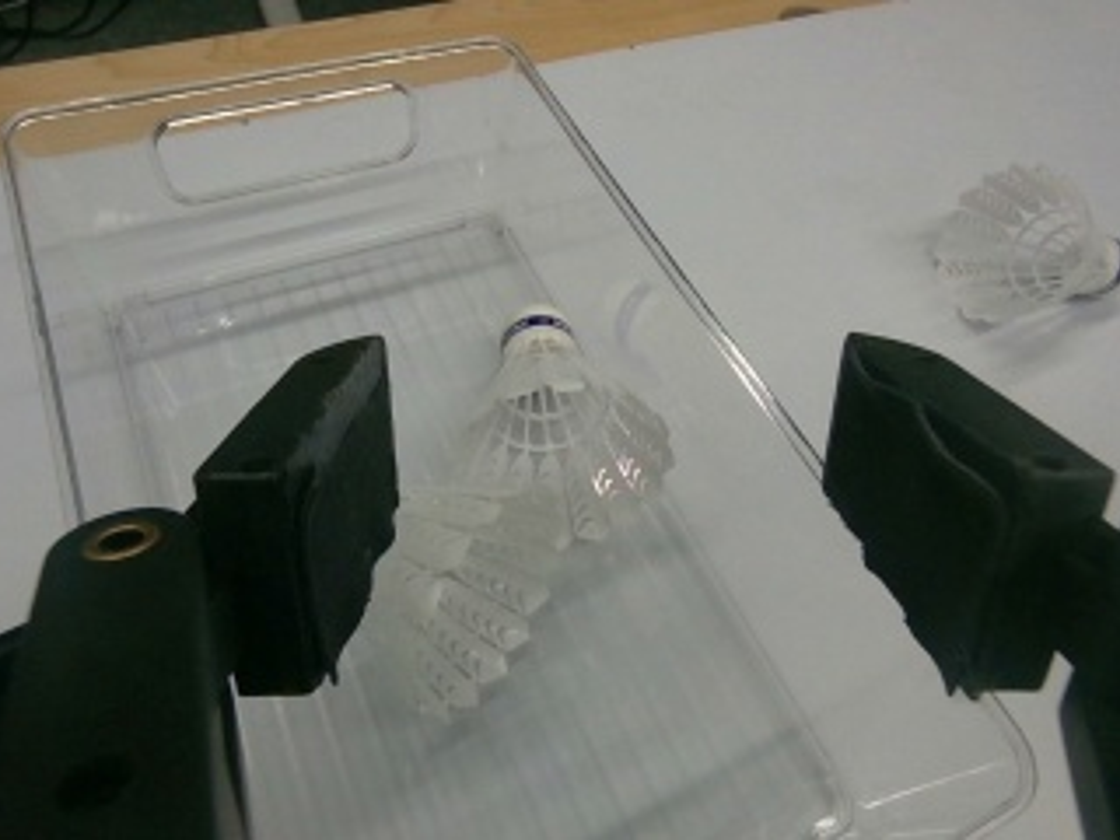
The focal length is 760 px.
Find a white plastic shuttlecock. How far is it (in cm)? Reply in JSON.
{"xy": [1027, 253], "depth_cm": 32.6}
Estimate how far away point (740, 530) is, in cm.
25.4
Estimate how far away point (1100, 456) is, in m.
0.291
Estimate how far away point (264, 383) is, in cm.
26.2
